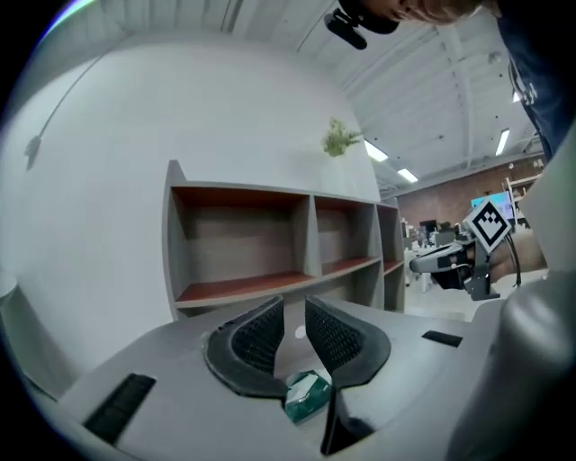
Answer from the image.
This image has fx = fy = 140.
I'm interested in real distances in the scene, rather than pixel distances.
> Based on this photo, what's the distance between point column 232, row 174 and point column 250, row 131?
About 19.0 cm.
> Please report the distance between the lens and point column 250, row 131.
About 41.6 cm.
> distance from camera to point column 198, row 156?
About 33.2 cm.
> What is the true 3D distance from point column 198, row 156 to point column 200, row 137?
About 7.5 cm.
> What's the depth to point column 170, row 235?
About 19.8 cm.
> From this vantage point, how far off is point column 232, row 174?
About 37.7 cm.
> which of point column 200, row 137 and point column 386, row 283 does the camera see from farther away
Point column 386, row 283.
